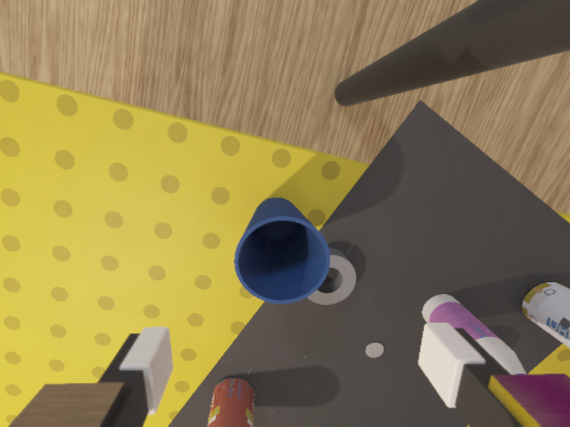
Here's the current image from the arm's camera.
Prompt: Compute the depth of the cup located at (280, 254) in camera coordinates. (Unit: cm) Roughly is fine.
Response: 28

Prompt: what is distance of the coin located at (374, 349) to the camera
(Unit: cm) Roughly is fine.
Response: 36

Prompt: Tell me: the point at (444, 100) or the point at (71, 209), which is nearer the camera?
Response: point at (71, 209)

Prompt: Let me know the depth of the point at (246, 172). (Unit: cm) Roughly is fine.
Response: 29

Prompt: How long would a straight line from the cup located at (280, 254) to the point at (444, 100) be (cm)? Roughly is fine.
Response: 107

